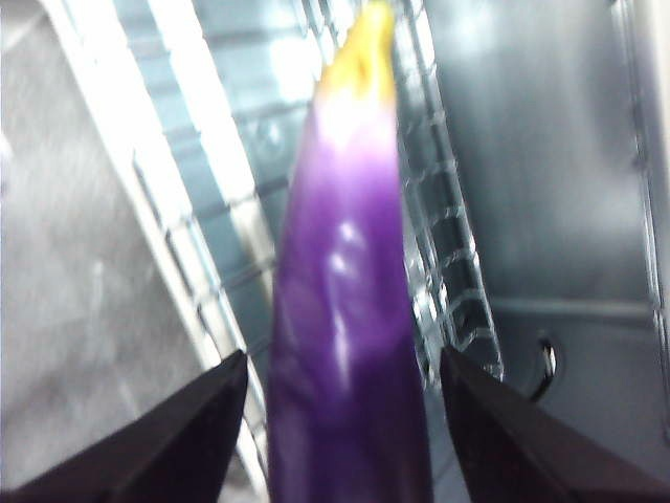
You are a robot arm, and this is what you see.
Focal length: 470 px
How far are the fingers' ends from the eggplant seen at (345, 313)? Roughly is fine. Write numbers in words.
Answer:
Thirty millimetres
